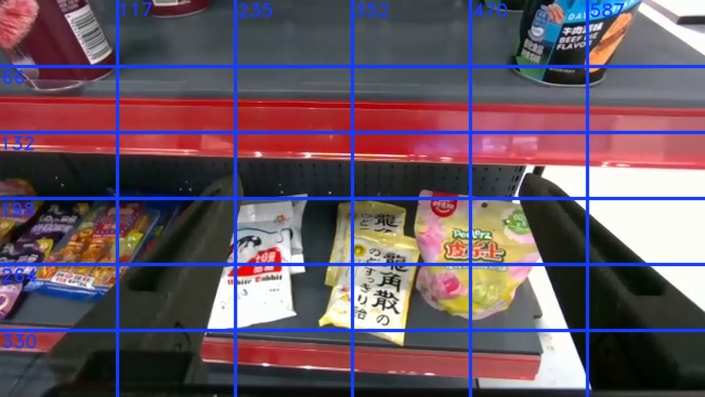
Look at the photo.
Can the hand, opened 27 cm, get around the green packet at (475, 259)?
Yep
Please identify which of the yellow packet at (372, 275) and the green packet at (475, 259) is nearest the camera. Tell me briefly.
Closer: the green packet
